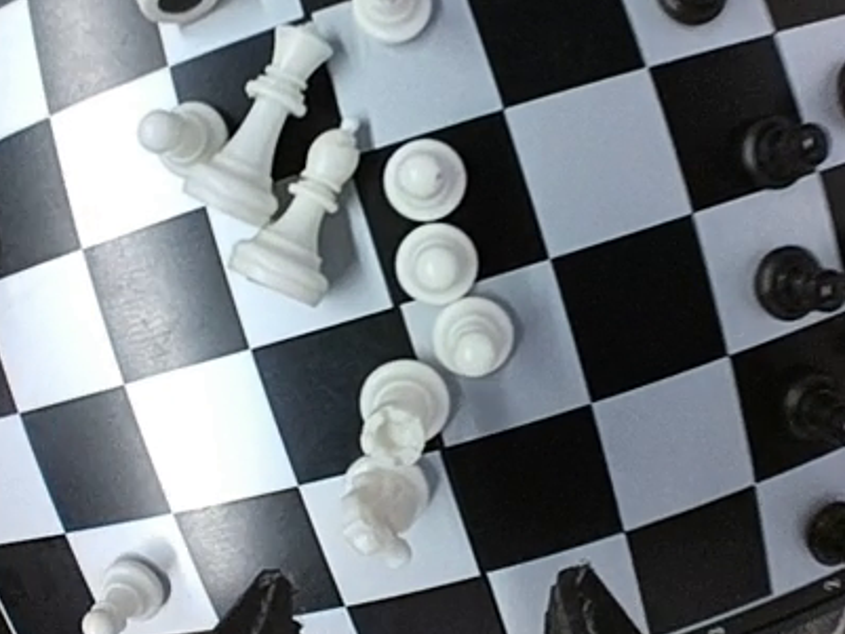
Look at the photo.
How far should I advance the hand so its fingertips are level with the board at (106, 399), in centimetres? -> About 5.7 cm.
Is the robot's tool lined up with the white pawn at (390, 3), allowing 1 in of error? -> No.
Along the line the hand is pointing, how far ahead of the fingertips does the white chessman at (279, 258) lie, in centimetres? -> About 5.2 cm.
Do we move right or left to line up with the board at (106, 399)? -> Left.
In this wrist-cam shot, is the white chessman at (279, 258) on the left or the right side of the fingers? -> Left.
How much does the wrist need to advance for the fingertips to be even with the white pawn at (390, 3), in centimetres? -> About 7.8 cm.
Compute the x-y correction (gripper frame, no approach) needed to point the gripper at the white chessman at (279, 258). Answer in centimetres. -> Left by 2.6 cm / up by 2.9 cm.
